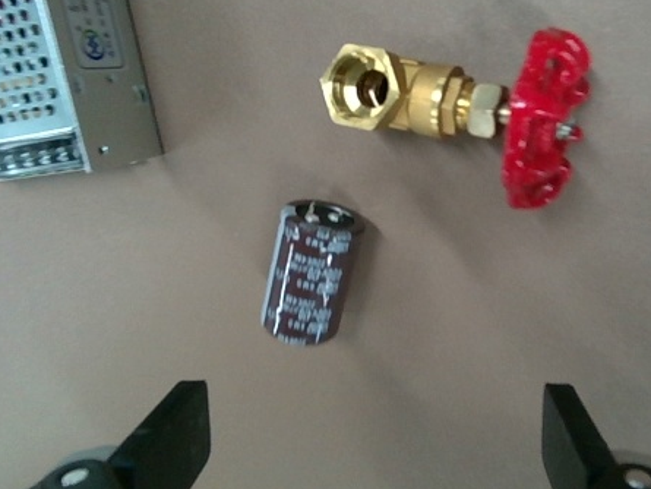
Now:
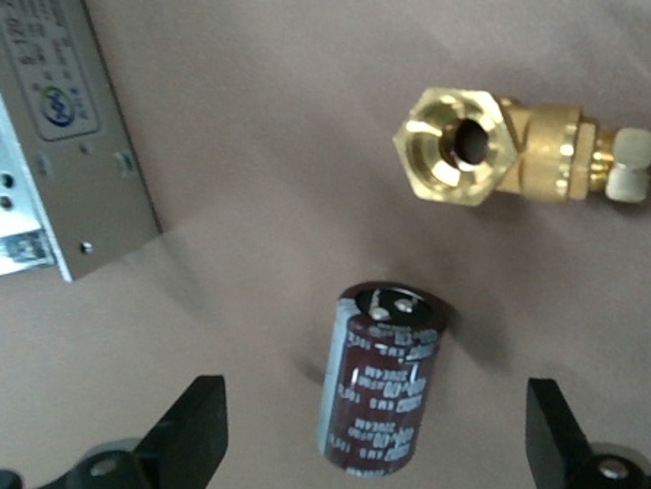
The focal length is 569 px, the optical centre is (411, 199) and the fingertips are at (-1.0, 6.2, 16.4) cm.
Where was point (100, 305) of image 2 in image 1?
[115, 208]
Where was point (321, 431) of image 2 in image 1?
[263, 308]
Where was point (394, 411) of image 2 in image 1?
[315, 292]
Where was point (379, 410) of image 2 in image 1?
[303, 290]
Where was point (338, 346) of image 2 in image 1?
[279, 240]
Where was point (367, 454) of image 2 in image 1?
[293, 325]
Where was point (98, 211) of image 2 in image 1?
[117, 127]
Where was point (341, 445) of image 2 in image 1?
[275, 317]
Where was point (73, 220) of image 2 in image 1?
[98, 129]
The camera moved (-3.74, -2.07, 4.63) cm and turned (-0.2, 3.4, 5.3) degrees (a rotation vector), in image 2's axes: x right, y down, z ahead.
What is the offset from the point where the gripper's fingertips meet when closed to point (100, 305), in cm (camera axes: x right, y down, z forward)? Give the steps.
In image 1: (115, 208)
Lens distortion: small
With the camera's turn undone = (115, 208) rotated by (0.2, -3.4, -5.3) degrees = (73, 236)
Disparity in y = 236 - 305 = -69 px
Pixels from centre = 236 - 199 = 37 px
Depth = (focal length * move down - pixels from centre * move ahead) / disparity = (569 * (-2.07) - 37 * 4.63) / (-69) = (-1177.83 - 171.31) / (-69) = -1349.14 / (-69) = 19.6 cm
Right of the camera = (x - centre x) * depth / focal length = (100 - 411) * 19.6 / 569 = -10.7 cm
Down from the camera = (y - centre y) * depth / focal length = (305 - 199) * 19.6 / 569 = 3.7 cm
From the fingertips = (right, down, depth) - fingertips = (-10.7, 3.7, 19.6) - (-1.0, 6.2, 16.4) = (-9.7, -2.5, 3.2) cm
Between the fingers? no
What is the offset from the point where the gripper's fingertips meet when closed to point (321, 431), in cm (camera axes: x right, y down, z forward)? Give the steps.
In image 1: (263, 308)
Lens distortion: small
With the camera's turn undone = (263, 308) rotated by (0.2, -3.4, -5.3) degrees = (237, 323)
Disparity in y = 323 - 431 = -108 px
Pixels from centre = 323 - 199 = 124 px
Depth = (focal length * move down - pixels from centre * move ahead) / disparity = (569 * (-2.07) - 124 * 4.63) / (-108) = (-1177.83 - 574.12) / (-108) = -1751.95 / (-108) = 16.2 cm
Right of the camera = (x - centre x) * depth / focal length = (321 - 411) * 16.2 / 569 = -2.6 cm
Down from the camera = (y - centre y) * depth / focal length = (431 - 199) * 16.2 / 569 = 6.6 cm
From the fingertips = (right, down, depth) - fingertips = (-2.6, 6.6, 16.2) - (-1.0, 6.2, 16.4) = (-1.6, 0.4, -0.2) cm
Between the fingers? yes
